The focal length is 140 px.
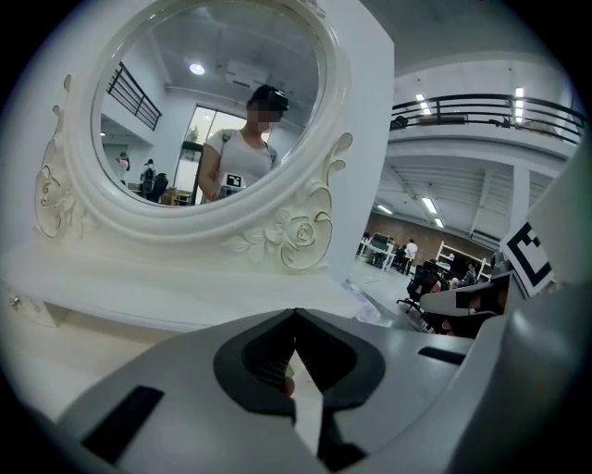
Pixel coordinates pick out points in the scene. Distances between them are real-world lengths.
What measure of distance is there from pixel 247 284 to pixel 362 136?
0.43 metres

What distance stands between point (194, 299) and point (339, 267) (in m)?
0.37

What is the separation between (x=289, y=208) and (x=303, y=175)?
0.06 m

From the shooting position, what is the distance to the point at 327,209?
0.28 meters

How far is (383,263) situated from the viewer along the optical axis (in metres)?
3.98

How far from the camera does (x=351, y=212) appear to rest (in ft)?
1.19

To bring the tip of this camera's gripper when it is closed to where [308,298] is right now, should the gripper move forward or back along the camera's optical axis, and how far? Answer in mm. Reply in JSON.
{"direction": "forward", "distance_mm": 121}

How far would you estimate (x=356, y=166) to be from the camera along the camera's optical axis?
0.32m

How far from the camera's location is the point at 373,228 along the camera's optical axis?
13.466 ft

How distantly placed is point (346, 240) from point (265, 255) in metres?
0.24

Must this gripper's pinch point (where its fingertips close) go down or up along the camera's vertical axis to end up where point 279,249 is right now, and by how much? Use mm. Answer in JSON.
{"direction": "up", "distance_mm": 34}

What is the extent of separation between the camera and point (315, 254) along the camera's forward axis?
30.3cm

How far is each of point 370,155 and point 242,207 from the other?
14.80 inches

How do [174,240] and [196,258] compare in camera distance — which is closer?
[174,240]

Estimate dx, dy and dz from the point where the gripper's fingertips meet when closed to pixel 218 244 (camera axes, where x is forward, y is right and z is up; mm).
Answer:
(103, -131, 44)

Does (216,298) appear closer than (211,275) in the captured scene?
Yes

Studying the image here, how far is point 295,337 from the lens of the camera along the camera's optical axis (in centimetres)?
9.4

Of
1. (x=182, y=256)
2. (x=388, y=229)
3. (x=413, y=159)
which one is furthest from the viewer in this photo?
(x=388, y=229)

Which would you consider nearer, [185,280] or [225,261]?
[185,280]

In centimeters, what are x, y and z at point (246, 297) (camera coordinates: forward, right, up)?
(19.1, -6.9, -8.5)

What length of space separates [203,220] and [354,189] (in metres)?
0.35

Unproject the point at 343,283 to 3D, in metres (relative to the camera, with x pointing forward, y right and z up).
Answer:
(0.381, 0.144, -0.128)

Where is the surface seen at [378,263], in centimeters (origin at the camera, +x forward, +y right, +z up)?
(406.1, 273.1, -77.2)

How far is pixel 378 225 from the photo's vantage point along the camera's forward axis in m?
4.00

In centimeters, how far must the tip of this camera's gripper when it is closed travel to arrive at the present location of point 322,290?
17.5

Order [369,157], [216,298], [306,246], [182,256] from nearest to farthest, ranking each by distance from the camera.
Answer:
[216,298] → [182,256] → [306,246] → [369,157]

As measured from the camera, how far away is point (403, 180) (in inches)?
106.33
